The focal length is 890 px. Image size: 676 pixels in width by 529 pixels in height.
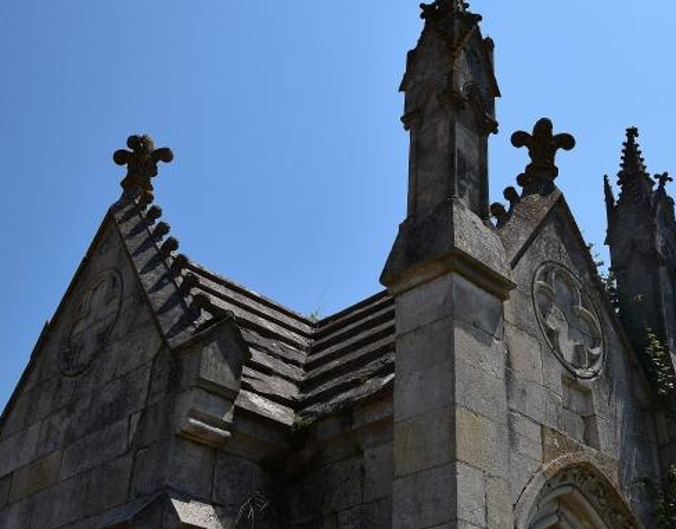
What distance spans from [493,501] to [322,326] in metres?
6.29

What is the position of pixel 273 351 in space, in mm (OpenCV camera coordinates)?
(-785, 1056, 10903)

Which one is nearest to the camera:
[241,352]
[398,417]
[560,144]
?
[398,417]

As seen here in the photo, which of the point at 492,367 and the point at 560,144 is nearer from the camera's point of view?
the point at 492,367

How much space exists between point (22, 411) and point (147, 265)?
2.76m

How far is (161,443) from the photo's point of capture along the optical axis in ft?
27.5

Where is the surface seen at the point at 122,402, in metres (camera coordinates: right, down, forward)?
(-2.26, 1.45, 9.43)

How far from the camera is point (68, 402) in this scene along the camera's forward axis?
34.8ft

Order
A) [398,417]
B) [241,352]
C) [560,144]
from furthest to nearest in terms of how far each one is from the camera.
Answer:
[560,144] → [241,352] → [398,417]

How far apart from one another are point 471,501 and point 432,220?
8.79ft

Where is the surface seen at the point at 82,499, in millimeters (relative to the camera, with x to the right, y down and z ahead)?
(-2660, 2445, 9326)

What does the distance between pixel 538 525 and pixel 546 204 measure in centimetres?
379

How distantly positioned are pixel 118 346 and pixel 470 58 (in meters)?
5.00

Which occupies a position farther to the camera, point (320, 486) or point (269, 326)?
point (269, 326)

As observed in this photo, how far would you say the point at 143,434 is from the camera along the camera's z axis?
8.76m

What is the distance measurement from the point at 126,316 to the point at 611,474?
562cm

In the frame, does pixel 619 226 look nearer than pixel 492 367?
No

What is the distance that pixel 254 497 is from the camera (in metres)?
8.56

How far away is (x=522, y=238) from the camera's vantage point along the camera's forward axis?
961 centimetres

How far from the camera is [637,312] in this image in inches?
460

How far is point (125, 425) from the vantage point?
916cm

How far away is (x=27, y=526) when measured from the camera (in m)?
10.1

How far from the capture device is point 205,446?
8370 mm
